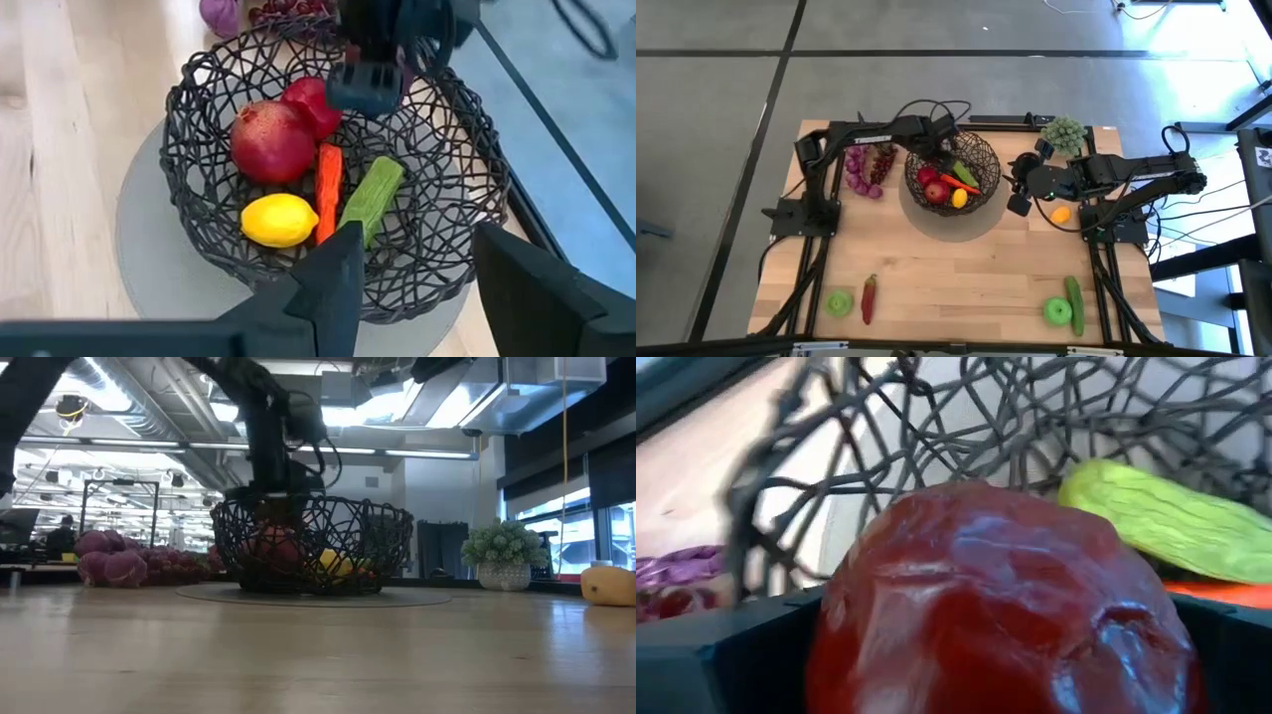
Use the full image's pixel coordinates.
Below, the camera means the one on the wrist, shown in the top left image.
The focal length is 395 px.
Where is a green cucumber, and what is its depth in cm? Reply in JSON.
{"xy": [369, 199], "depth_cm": 39.5}
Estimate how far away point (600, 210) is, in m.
1.862
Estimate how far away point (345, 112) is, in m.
0.490
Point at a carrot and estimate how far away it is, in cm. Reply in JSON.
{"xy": [330, 189], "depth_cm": 40.0}
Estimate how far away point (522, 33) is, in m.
2.386
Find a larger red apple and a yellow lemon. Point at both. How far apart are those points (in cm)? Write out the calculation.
Larger red apple: at (274, 141), depth ≈ 36.4 cm
Yellow lemon: at (279, 218), depth ≈ 35.4 cm
Gap across the image ≈ 7.1 cm
Depth gap = 36.4 - 35.4 = 1.0 cm
Total distance = √(gap across the image² + depth gap²) = √(7.1² + 1.0²) = 7.2 cm
